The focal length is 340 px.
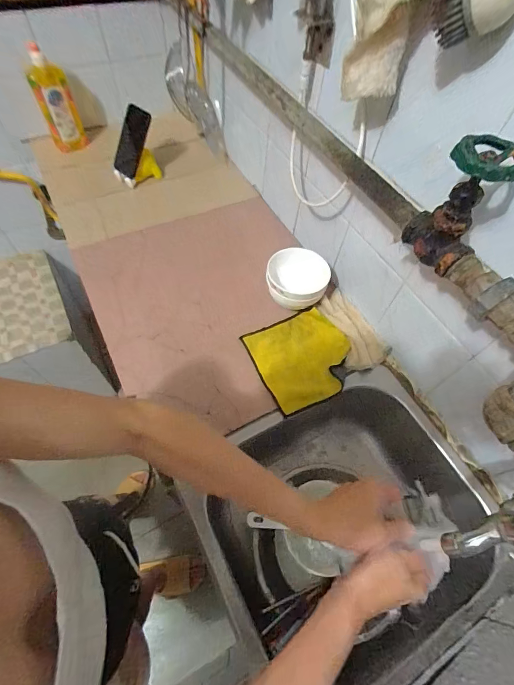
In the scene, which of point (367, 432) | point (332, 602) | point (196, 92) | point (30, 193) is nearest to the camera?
point (332, 602)

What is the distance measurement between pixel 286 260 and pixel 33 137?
0.75m

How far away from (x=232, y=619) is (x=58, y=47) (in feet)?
4.21

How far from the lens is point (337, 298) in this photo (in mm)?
687

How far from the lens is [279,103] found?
0.54 metres

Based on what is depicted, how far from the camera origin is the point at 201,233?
77.8cm

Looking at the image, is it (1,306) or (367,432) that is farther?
(1,306)

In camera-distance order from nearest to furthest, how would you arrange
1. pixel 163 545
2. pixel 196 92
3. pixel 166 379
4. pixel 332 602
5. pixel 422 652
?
pixel 332 602 → pixel 422 652 → pixel 166 379 → pixel 196 92 → pixel 163 545

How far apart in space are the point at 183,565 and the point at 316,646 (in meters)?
0.91

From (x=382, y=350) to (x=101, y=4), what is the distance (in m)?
1.05

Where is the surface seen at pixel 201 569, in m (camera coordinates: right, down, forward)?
(-0.170, 0.699, 1.055)

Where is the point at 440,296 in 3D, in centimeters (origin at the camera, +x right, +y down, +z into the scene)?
(26.1, -6.5, 48.9)

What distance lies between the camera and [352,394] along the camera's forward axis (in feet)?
2.29

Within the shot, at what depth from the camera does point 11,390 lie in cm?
24.7

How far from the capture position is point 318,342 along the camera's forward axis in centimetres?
64.0

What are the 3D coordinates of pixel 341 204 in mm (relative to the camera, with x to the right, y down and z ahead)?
(150, -245, 611)

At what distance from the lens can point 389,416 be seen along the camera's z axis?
69.0 cm

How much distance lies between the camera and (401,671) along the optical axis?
410 millimetres

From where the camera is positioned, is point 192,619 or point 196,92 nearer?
point 196,92

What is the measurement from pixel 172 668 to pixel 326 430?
834 millimetres

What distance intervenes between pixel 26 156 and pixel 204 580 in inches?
51.04

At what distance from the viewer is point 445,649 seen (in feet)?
1.36
